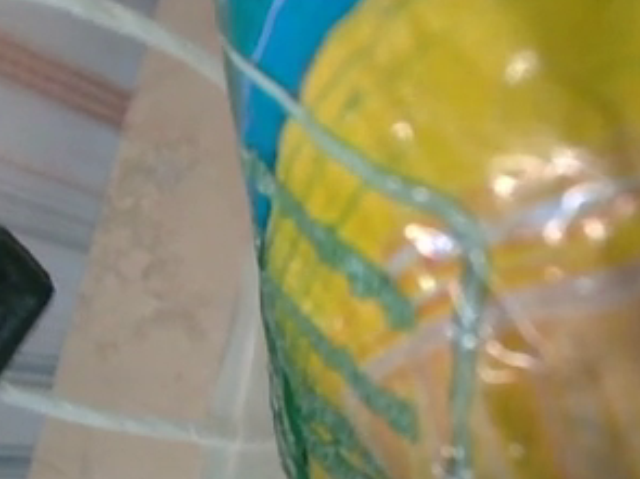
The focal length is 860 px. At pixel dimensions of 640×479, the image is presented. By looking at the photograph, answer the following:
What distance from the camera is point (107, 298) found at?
0.649m

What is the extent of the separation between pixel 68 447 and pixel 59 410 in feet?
0.100

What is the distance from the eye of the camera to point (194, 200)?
2.022 feet

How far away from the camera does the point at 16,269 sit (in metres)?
0.149

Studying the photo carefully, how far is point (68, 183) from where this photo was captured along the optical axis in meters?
0.732

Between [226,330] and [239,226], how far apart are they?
0.070 m

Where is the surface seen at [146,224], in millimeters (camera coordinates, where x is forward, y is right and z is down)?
(641, -121, -10)

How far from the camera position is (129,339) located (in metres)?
0.624

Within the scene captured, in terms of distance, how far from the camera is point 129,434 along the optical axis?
0.601 meters

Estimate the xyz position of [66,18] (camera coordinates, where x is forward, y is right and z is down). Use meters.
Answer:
(0.713, -0.192, -0.170)

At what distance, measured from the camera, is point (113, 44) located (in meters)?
0.748

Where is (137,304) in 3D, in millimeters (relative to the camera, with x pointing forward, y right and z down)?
(626, -125, 46)

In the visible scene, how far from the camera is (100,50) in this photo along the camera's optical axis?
74.0cm

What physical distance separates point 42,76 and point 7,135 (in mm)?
54

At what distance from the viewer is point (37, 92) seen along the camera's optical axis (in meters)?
0.703
